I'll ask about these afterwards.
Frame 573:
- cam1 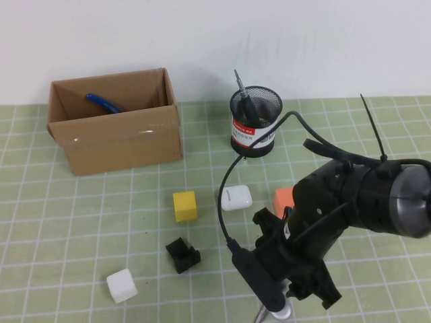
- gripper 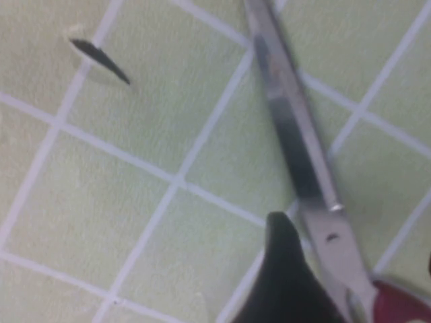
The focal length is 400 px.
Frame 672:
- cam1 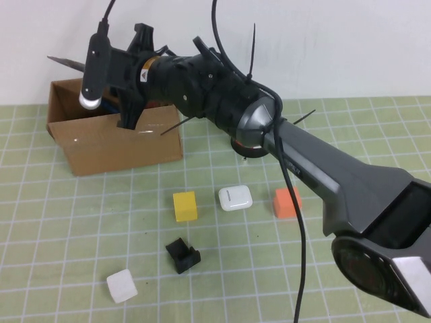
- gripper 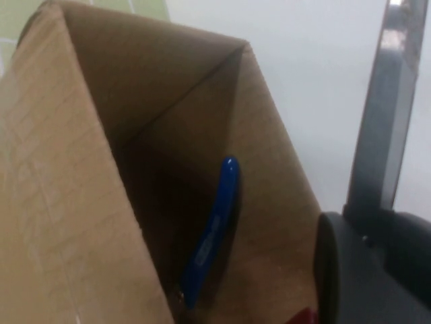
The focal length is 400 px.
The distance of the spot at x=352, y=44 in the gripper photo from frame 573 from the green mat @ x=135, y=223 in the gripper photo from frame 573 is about 10 centimeters.
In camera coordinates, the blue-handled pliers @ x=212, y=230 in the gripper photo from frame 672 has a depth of 22 centimeters.
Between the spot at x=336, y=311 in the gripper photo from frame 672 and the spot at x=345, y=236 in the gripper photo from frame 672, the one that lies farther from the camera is the spot at x=345, y=236 in the gripper photo from frame 672.
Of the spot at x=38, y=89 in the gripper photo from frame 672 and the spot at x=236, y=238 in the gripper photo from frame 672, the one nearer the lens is the spot at x=38, y=89 in the gripper photo from frame 672.
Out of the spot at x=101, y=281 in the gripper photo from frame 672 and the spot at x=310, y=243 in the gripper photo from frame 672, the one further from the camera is the spot at x=310, y=243 in the gripper photo from frame 672.
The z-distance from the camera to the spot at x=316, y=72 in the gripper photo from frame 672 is 30 centimeters.
